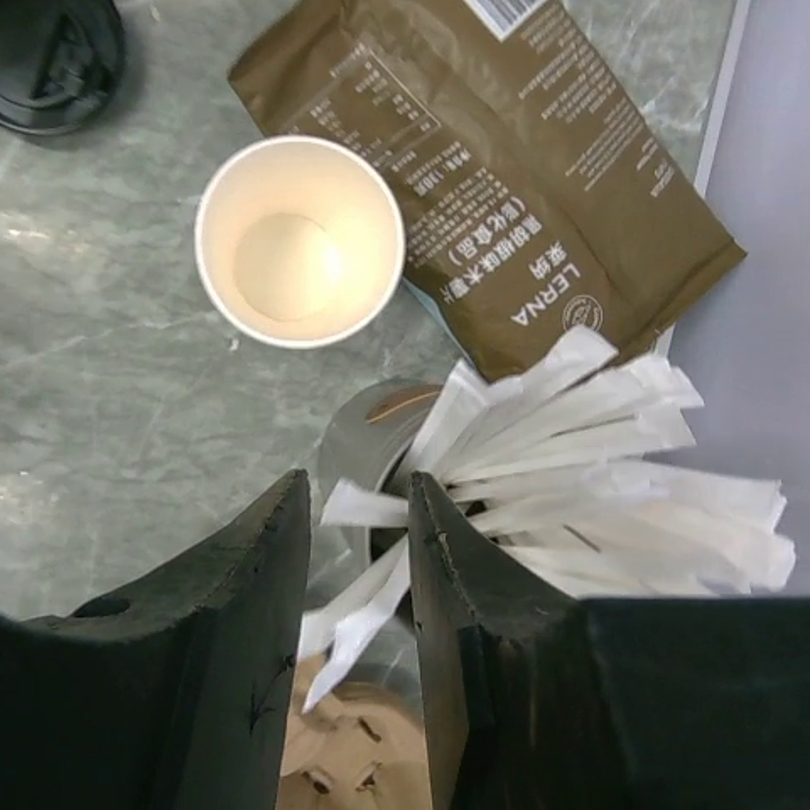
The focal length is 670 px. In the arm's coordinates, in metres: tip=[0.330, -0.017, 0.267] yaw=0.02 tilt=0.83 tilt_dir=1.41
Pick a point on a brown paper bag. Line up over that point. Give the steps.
Brown paper bag: pixel (549, 211)
Spot straight below the gripper: (296, 406)
Error right in the picture ≈ 0.139 m
Error up in the picture ≈ 0.110 m
Picture right, in the arm's axes = (cos(yaw), sin(yaw)) = (cos(0.02), sin(0.02)) = (1.000, 0.020)
Picture up, in the arm's axes = (-sin(yaw), cos(yaw)) = (-0.020, 1.000)
Move = error right × picture right + error up × picture up = 0.139 × (1.000, 0.020) + 0.110 × (-0.020, 1.000) = (0.137, 0.113) m
Goal = tip + move = (0.330, -0.017) + (0.137, 0.113) = (0.467, 0.096) m
Length of the move = √(0.137² + 0.113²) = 0.178 m
Lined up already (within 0.02 m)? 0.178 ≥ 0.02, so no
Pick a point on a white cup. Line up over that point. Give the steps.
White cup: pixel (297, 220)
Spot straight below the gripper: (296, 406)
Error right in the picture ≈ 0.000 m
Error up in the picture ≈ 0.107 m
Picture right, in the arm's axes = (cos(yaw), sin(yaw)) = (cos(0.02), sin(0.02)) = (1.000, 0.020)
Picture up, in the arm's axes = (-sin(yaw), cos(yaw)) = (-0.020, 1.000)
Move = error right × picture right + error up × picture up = 0.000 × (1.000, 0.020) + 0.107 × (-0.020, 1.000) = (-0.002, 0.107) m
Goal = tip + move = (0.330, -0.017) + (-0.002, 0.107) = (0.328, 0.090) m
Length of the move = √((-0.002)² + 0.107²) = 0.107 m
Lined up already (within 0.02 m)? 0.107 ≥ 0.02, so no
